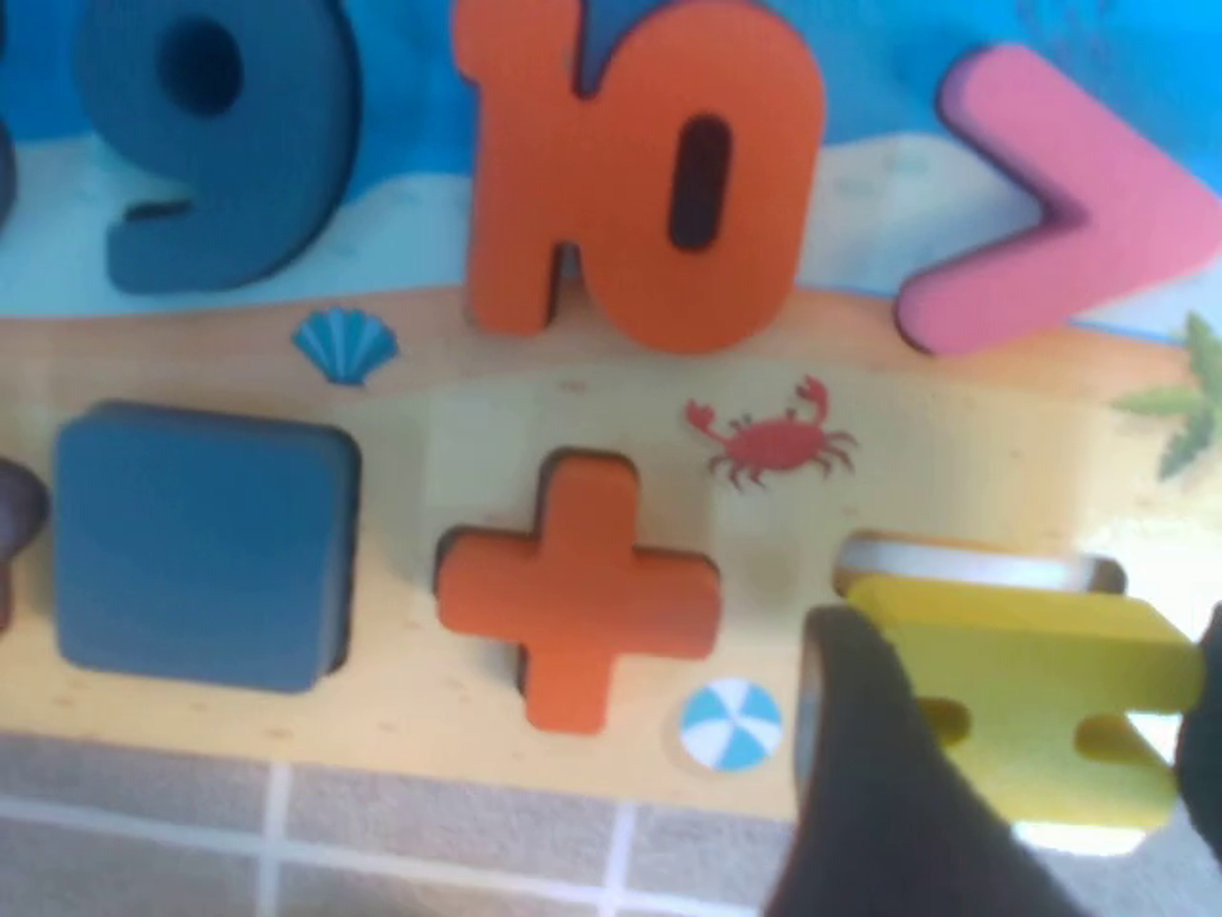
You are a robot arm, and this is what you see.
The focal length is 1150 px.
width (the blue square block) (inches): 1.4
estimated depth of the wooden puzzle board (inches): 5.5
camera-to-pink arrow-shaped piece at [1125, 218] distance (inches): 5.0
